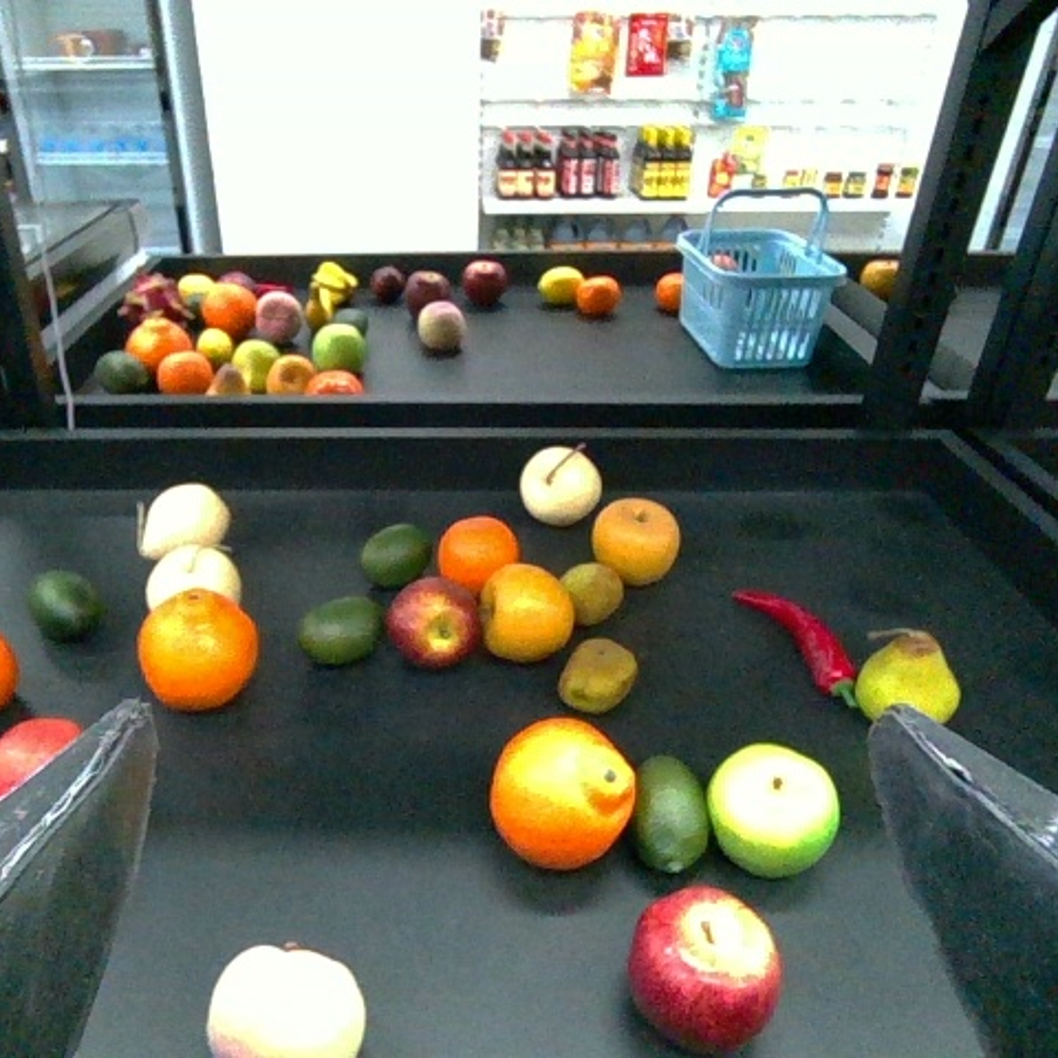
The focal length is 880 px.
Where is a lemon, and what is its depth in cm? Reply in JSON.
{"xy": [560, 287], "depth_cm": 168.1}
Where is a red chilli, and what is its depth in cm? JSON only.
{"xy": [818, 640], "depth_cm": 76.3}
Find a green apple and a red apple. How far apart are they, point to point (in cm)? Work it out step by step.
Green apple: at (770, 810), depth: about 56.7 cm
Red apple: at (699, 966), depth: about 46.6 cm
Offset across the image: about 9.3 cm
Depth offset = 56.7 - 46.6 = 10.1 cm
Straight-line distance = sqrt(offset across the image^2 + depth offset^2) = sqrt(9.3^2 + 10.1^2) = 13.7 cm
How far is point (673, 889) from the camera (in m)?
0.569
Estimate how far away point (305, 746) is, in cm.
68.7
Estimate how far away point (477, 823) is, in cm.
62.0
